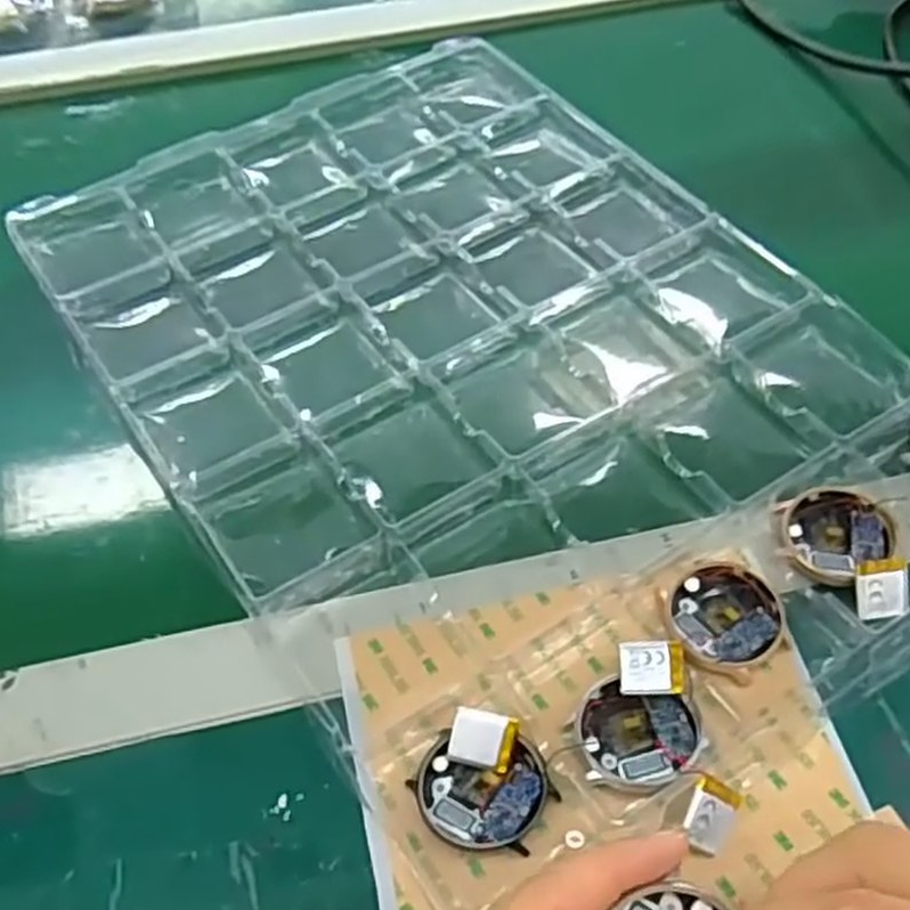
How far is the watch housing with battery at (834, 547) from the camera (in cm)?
34.8
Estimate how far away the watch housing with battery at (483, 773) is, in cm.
30.5
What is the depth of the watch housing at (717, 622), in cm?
34.0
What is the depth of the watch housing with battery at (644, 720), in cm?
31.6
